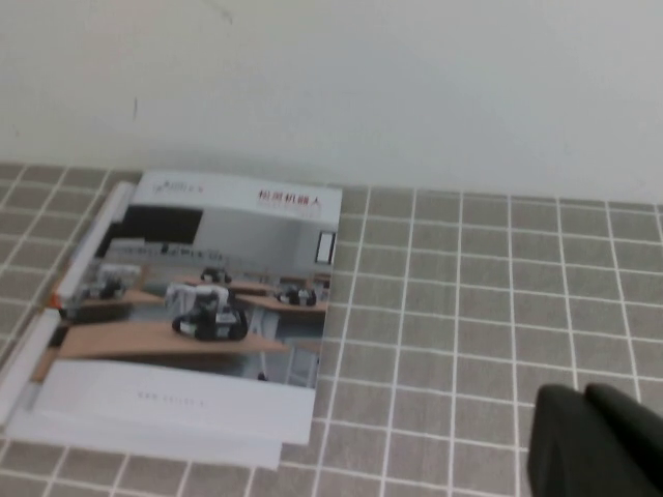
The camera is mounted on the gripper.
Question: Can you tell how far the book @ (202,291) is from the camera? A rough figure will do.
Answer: 22in.

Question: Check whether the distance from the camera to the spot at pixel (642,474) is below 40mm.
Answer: No.

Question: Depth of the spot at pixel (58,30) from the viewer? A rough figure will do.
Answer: 22in.

